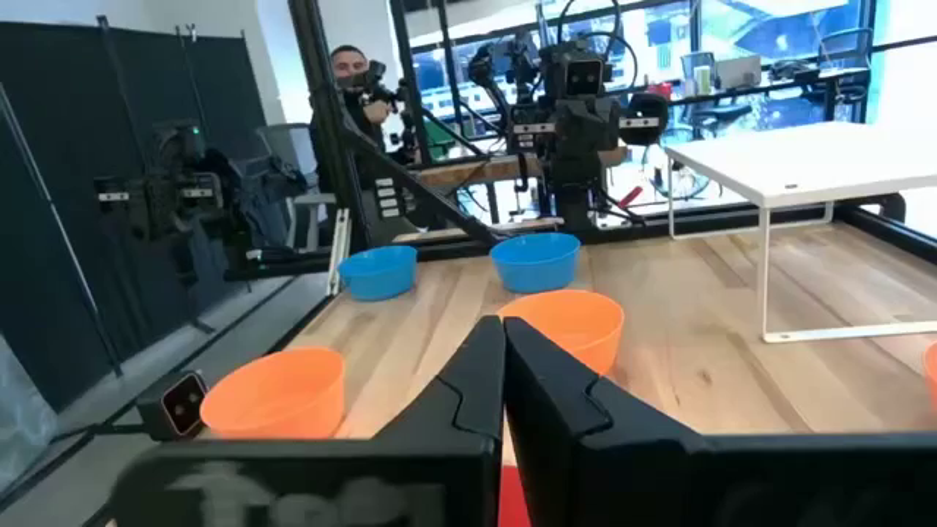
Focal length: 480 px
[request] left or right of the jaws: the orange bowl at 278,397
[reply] left
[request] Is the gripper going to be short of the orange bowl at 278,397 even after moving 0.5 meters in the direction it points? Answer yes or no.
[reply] no
